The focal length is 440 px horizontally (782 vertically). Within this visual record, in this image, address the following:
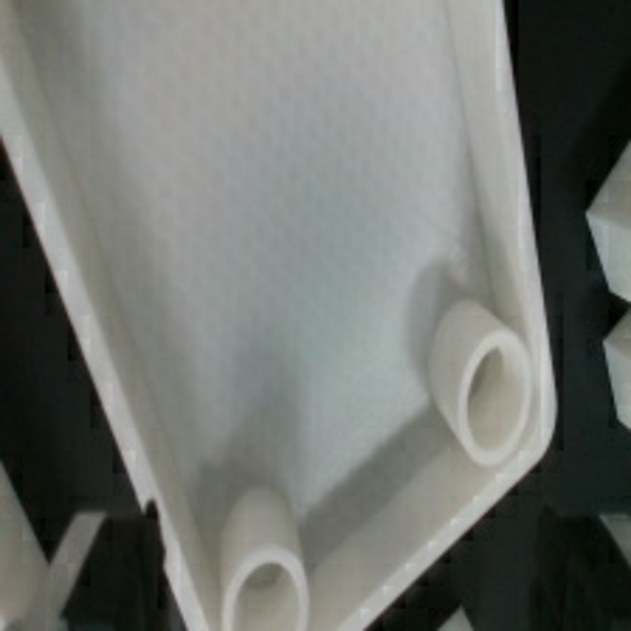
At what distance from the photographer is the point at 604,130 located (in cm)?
20.8

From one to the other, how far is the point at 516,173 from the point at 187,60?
12.7 centimetres

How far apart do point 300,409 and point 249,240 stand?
0.047 m

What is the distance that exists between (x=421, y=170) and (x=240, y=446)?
10.0 centimetres

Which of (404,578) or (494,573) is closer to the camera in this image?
(404,578)

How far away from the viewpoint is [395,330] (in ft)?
0.642

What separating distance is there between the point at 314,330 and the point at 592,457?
0.162 metres

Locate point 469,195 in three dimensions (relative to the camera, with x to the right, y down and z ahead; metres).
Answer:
(0.065, -0.028, 0.195)

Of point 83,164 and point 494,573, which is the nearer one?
point 83,164

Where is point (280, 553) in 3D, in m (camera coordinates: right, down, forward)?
(-0.016, 0.056, 0.181)

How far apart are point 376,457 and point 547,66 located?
123 mm

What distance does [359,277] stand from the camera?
0.187 meters

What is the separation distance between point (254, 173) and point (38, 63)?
7.3cm

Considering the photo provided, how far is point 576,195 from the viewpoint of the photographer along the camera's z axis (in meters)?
0.210

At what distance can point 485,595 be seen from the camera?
0.235 meters

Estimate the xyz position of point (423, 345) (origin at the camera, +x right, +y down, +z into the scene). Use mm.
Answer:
(47, 9, 200)

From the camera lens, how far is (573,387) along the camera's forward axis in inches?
8.96

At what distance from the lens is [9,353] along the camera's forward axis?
6.25 inches

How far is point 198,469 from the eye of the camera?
0.597 feet

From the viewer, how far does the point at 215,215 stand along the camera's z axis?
0.168 meters

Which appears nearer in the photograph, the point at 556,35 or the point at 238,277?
the point at 238,277

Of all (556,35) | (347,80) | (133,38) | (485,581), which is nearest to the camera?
(133,38)

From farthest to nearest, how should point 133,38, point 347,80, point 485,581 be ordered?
point 485,581
point 347,80
point 133,38
